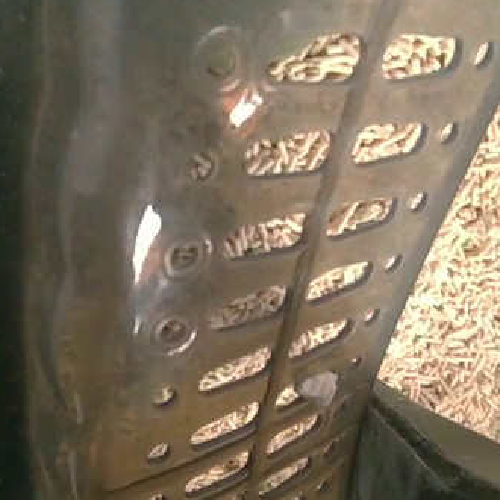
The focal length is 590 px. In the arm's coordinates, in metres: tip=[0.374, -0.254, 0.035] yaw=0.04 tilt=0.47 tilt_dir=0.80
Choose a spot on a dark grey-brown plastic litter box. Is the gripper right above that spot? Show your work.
Dark grey-brown plastic litter box: at (217, 314)
Spot straight below the gripper: (182, 371)
Error right in the picture ≈ -0.014 m, after correcting for the viewing angle (in raw pixels, the point is right of the landing spot)
Error up in the picture ≈ 0.056 m
Picture right, in the arm's axes = (cos(yaw), sin(yaw)) = (cos(0.04), sin(0.04)) = (0.999, 0.040)
Picture up, in the arm's axes = (-sin(yaw), cos(yaw)) = (-0.040, 0.999)
Move = error right × picture right + error up × picture up = -0.014 × (0.999, 0.040) + 0.056 × (-0.040, 0.999) = (-0.016, 0.055) m
Goal = tip + move = (0.374, -0.254) + (-0.016, 0.055) = (0.358, -0.199) m
Distance to move = √((-0.016)² + 0.055²) = 0.057 m
Lined up (within 0.02 m)? 0.057 ≥ 0.02, so no
